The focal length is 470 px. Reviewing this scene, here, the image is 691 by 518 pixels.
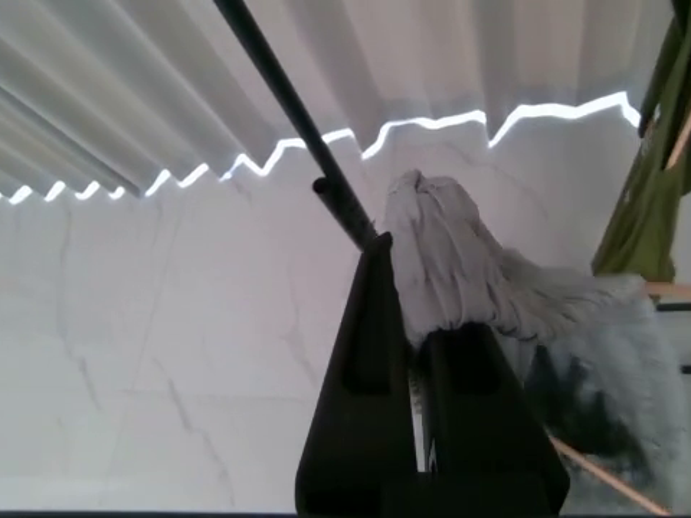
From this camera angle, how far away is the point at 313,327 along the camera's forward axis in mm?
1342

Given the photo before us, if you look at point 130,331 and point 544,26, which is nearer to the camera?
point 544,26

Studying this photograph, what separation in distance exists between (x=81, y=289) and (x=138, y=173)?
0.471 metres

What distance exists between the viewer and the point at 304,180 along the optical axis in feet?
5.201

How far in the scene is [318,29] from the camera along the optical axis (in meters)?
1.175

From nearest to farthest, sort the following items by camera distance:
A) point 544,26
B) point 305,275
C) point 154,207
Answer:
point 544,26 < point 305,275 < point 154,207

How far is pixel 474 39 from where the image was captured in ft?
3.805

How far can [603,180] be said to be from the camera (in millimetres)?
1229

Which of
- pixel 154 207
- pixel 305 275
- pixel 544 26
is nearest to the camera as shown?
pixel 544 26

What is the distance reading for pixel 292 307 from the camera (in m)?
1.392

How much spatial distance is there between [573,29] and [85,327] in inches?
68.38

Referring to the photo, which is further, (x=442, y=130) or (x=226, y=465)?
(x=442, y=130)

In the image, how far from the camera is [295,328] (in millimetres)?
1358

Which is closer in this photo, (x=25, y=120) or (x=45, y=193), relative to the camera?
(x=25, y=120)

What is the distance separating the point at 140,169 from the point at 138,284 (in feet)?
1.397

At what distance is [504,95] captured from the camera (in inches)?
51.90

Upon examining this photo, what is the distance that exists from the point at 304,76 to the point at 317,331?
733 mm

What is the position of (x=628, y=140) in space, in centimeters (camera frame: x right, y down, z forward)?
(78.0, -32.7, 124.9)

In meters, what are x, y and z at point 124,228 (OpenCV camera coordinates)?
(-0.829, -0.116, 1.775)

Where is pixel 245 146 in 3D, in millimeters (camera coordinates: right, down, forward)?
(-334, -380, 1578)

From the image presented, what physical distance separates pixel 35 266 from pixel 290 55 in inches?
52.61

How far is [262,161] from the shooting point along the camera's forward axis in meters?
1.664

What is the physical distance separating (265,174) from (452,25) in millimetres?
795
